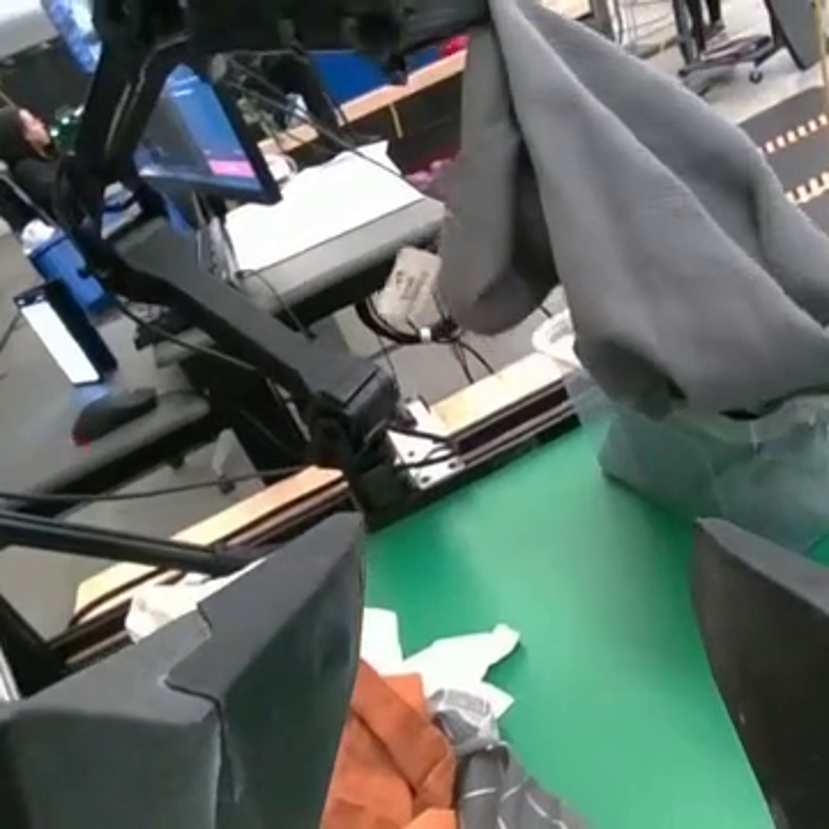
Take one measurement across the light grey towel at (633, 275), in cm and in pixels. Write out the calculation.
Physical size ≈ 17.0 cm
Edge pixels: (586, 366), (718, 115)
Apparent size = sqrt((718 - 586)^2 + (366 - 115)^2) = 284 px
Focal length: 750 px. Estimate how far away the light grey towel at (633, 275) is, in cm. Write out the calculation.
Distance from the camera = focal length * physical size / apparent size = 750 * 17.0 / 284 = 44.9 cm
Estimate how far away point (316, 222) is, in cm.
113.4
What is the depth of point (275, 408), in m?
1.018
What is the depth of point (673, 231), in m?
0.436
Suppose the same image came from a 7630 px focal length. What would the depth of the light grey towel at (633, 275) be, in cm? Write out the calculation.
Distance from the camera = focal length * physical size / apparent size = 7630 * 17.0 / 284 = 456.7 cm
